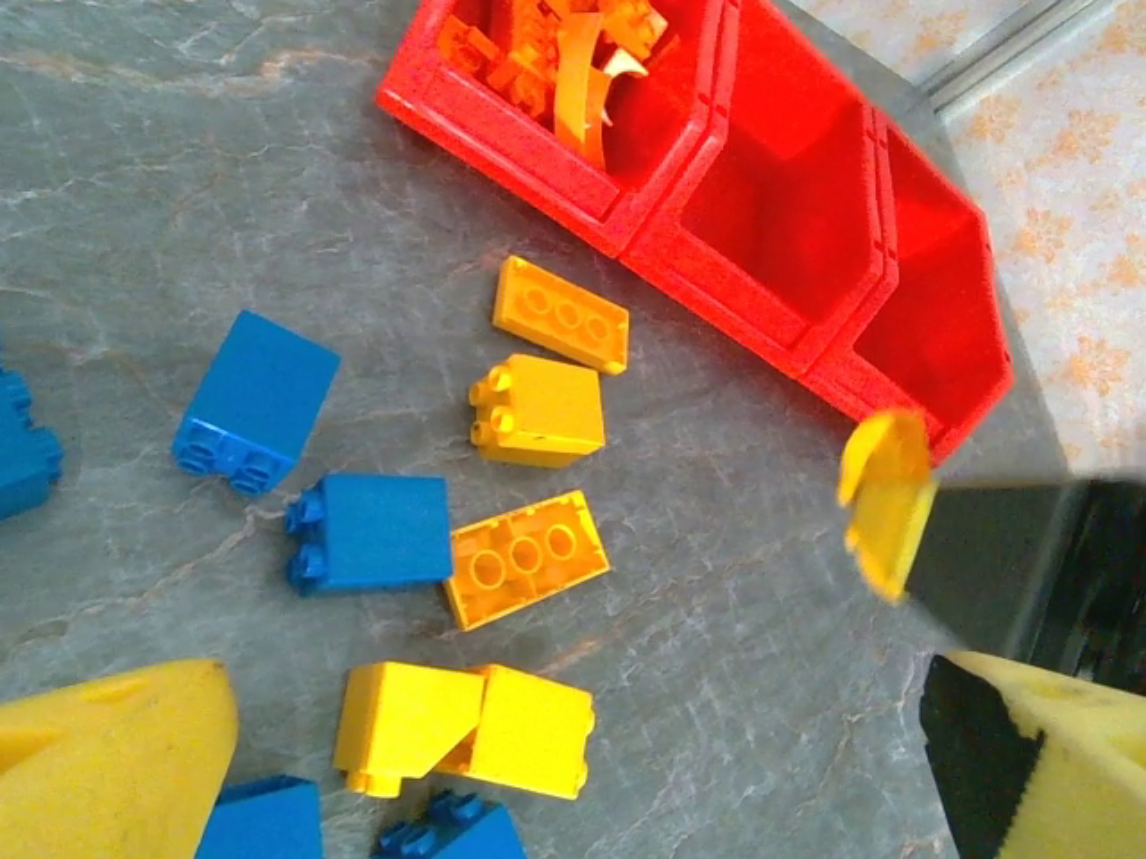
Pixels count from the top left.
(1) If a wiper moved rightward across the whole photo, which would it pass later, the blue brick at (253,412) or the yellow brick at (523,555)?
Solution: the yellow brick
(2) Which half of the photo would you search to find the blue brick at (253,412), left or right?
Solution: left
